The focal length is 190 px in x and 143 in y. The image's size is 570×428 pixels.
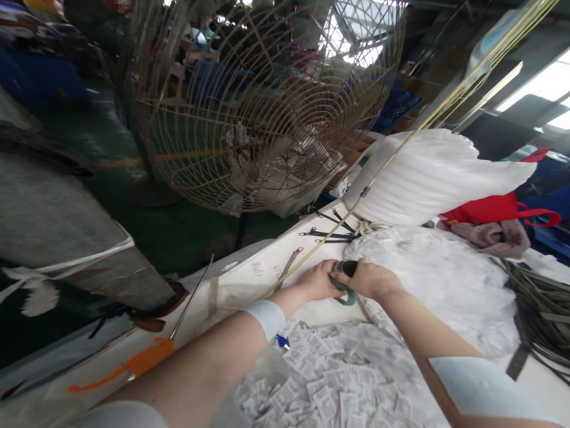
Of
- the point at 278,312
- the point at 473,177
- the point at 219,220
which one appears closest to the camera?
the point at 278,312

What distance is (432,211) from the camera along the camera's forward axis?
58.6 cm

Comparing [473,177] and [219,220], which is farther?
[219,220]

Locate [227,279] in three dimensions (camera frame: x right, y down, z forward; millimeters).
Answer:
(-146, 219, 475)

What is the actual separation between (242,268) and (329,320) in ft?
0.911

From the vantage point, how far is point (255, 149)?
21.57 inches

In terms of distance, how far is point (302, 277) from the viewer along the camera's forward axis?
44.2 cm

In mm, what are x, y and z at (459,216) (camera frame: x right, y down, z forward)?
(699, 16, 724)

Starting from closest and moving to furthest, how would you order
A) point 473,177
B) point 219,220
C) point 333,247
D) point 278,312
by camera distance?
1. point 278,312
2. point 473,177
3. point 333,247
4. point 219,220

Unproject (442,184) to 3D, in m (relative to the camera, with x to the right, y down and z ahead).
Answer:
(0.422, -0.106, 0.486)

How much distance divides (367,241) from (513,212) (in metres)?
0.524

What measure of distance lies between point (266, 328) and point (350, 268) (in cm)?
23.1

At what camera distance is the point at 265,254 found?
560mm

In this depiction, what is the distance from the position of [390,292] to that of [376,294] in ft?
0.087

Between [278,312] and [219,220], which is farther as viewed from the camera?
[219,220]

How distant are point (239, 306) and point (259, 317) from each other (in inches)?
6.12

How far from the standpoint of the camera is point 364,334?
0.412 meters

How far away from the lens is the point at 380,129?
3.103 metres

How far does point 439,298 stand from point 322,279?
31.4cm

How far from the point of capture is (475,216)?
0.674 metres

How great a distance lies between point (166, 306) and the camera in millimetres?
390

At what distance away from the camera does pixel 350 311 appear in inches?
19.45
